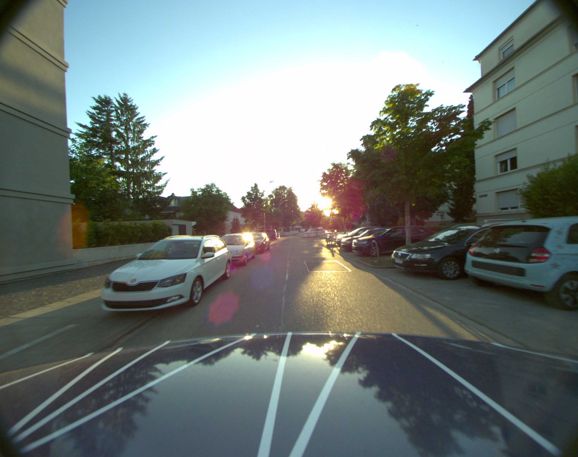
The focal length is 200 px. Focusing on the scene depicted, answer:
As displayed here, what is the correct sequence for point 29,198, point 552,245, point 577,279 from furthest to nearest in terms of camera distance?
1. point 29,198
2. point 552,245
3. point 577,279

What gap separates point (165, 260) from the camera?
5700 millimetres

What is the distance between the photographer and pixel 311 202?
4140cm

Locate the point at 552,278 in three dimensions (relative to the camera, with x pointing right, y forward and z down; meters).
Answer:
(4.29, 3.32, 0.78)

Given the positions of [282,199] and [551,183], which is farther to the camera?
[282,199]

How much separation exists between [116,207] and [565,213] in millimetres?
32834

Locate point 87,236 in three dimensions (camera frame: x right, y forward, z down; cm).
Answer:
(-1014, 1017, 28)

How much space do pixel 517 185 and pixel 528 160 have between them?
1788 millimetres

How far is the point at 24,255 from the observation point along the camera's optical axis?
734cm

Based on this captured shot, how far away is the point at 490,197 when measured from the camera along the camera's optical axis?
1710 cm

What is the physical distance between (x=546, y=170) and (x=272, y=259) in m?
15.6

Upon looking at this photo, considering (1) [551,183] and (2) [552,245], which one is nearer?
(2) [552,245]

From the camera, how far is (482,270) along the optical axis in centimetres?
431

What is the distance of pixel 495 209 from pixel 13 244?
92.9 ft

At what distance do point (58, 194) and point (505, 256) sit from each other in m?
14.8

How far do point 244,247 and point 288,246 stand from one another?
37.7 feet

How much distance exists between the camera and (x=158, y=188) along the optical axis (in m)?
30.3

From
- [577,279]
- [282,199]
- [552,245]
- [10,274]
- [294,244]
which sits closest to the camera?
[577,279]

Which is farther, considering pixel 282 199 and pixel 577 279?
pixel 282 199

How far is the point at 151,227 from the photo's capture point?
1455cm

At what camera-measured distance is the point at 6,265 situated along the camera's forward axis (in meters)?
6.86

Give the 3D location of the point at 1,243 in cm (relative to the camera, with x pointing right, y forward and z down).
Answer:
(-962, 677, 42)

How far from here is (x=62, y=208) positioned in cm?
861
